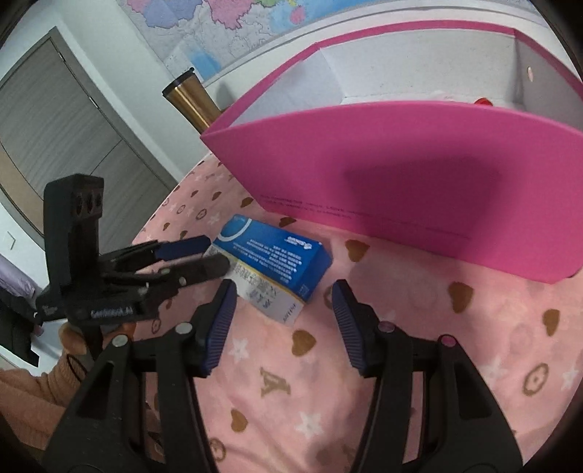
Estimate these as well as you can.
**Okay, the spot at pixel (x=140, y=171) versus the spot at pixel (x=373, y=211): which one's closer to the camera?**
the spot at pixel (x=373, y=211)

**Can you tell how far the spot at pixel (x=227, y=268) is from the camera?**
0.17m

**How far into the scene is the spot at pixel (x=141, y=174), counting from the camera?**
1.17m

